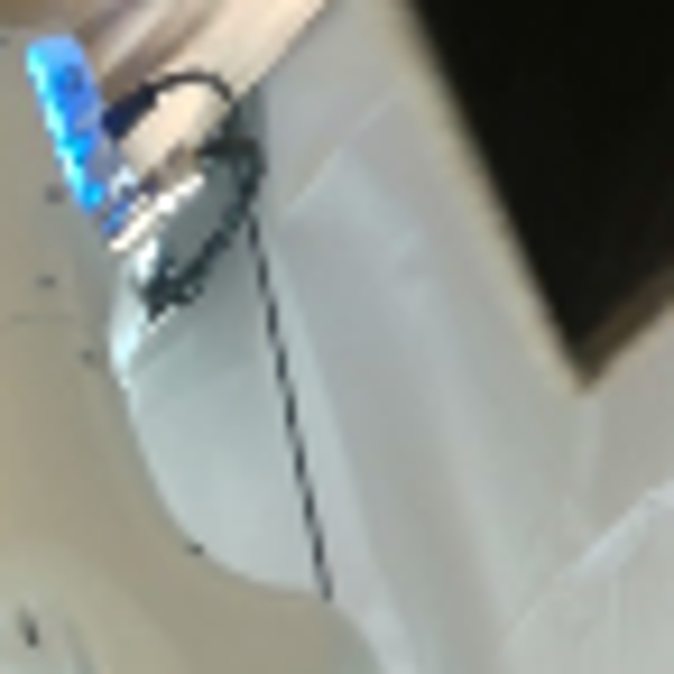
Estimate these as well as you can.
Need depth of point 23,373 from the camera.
It's about 51.3 cm away.
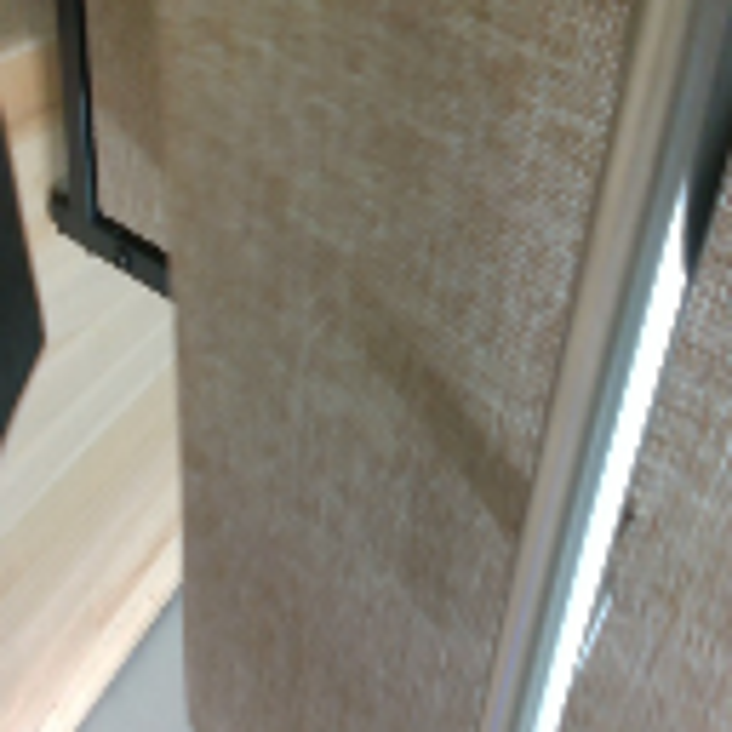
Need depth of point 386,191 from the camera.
It's about 13.5 cm away.
